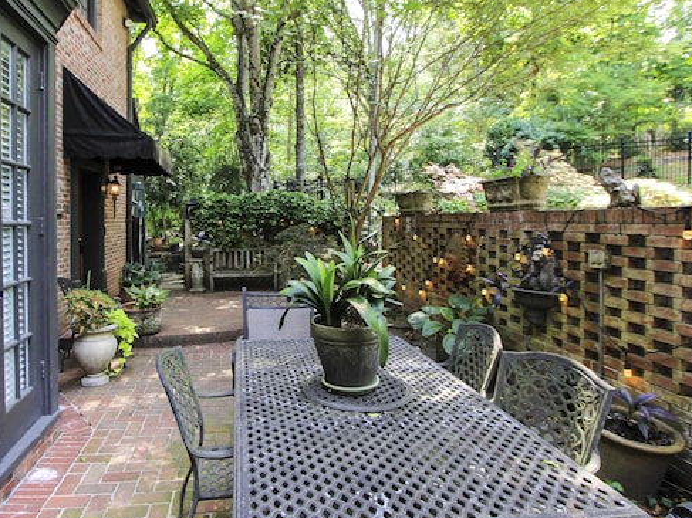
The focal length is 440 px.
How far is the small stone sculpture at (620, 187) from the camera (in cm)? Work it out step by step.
Edge pixels: (602, 186), (639, 186)
Actual size ~ 25.0 cm
Size in pixels = 639 - 602 = 37 px
Depth = focal length * actual size / size in pixels = 440 * 25.0 / 37 = 297.3 cm
